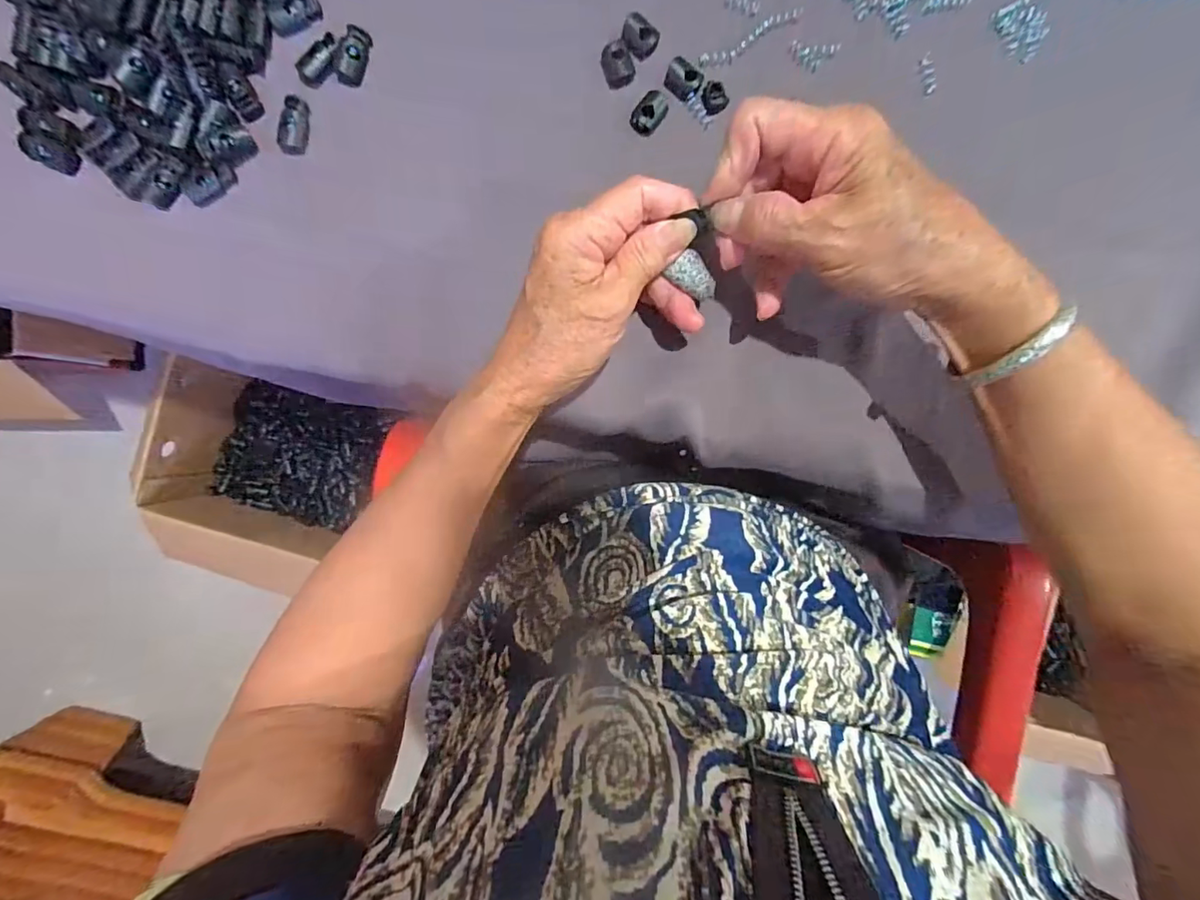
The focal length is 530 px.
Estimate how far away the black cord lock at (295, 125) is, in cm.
29.6
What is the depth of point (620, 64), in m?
0.294
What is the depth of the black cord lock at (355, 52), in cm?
29.6
